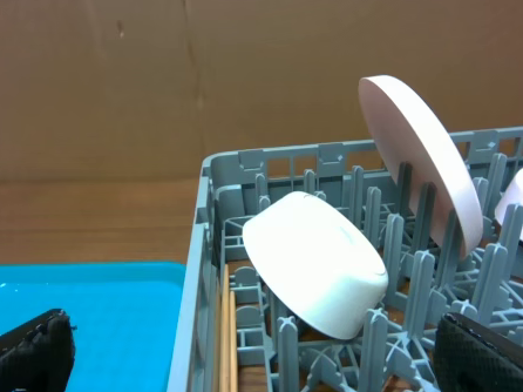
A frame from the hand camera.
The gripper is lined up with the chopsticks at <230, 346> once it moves 2 cm left and 15 cm down.
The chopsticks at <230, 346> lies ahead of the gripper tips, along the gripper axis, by 14 cm.
